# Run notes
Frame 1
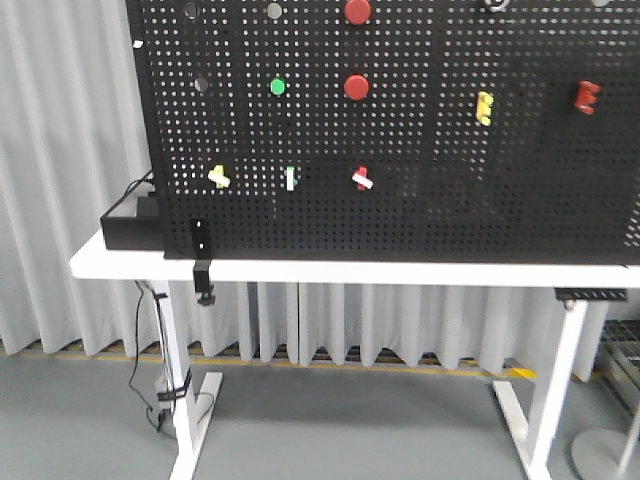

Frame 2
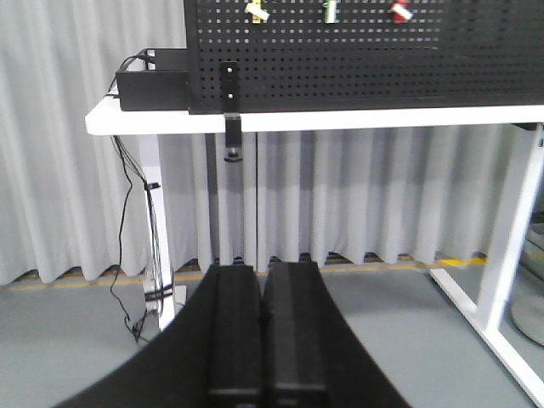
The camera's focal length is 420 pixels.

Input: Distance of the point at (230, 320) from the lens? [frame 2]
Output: 9 cm
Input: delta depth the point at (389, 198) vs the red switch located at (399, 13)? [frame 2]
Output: 96 cm
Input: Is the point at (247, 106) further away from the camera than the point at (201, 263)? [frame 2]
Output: No
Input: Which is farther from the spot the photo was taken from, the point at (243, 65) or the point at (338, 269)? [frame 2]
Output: The point at (338, 269)
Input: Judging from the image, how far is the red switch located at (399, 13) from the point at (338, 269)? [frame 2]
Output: 123 cm
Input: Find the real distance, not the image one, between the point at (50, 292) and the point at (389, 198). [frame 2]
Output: 137 cm
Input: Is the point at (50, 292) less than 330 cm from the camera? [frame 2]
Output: Yes
